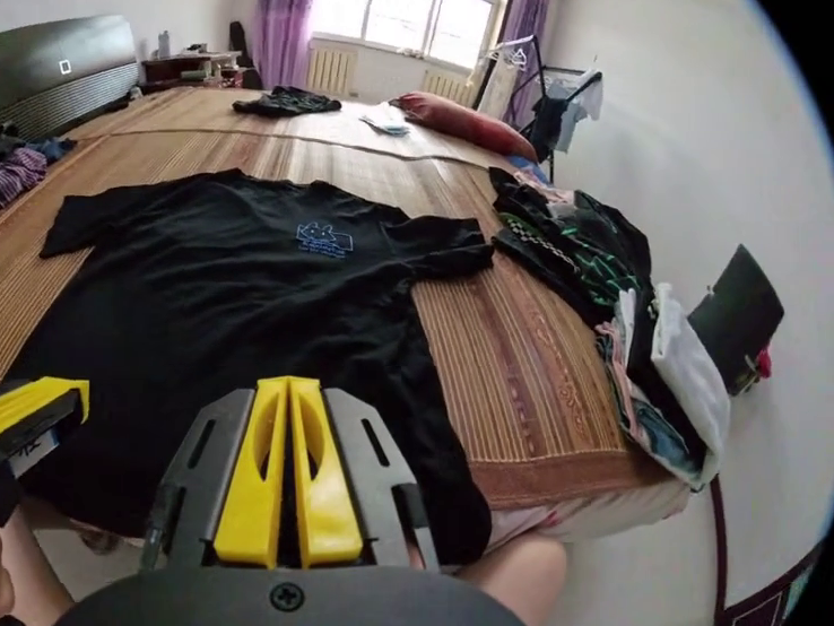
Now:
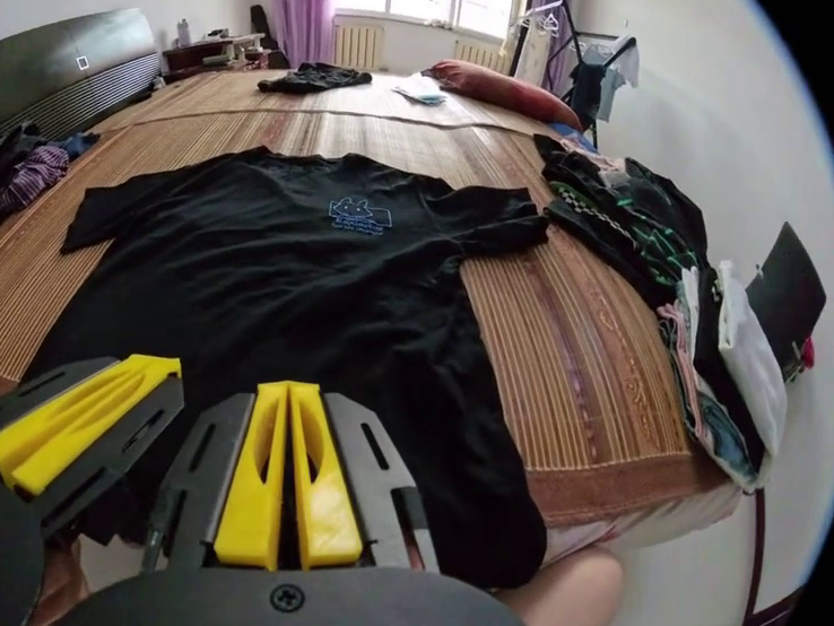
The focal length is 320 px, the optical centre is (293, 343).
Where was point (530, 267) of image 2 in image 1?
[475, 290]
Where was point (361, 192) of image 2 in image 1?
[326, 217]
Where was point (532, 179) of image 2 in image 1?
[483, 210]
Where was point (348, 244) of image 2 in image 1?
[313, 265]
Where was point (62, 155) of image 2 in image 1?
[40, 159]
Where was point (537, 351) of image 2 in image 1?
[478, 362]
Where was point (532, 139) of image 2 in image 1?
[487, 172]
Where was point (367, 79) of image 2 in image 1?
[337, 106]
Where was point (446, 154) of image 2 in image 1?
[406, 184]
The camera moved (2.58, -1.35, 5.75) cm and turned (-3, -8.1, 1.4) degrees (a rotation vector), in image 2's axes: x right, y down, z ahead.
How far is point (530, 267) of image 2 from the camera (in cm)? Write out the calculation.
Match in image 1: (475, 290)
Lens distortion: too large to triangulate
Estimated depth: about 52.0 cm
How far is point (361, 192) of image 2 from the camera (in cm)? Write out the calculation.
Match in image 1: (326, 217)
Lens distortion: too large to triangulate
Estimated depth: about 67.5 cm
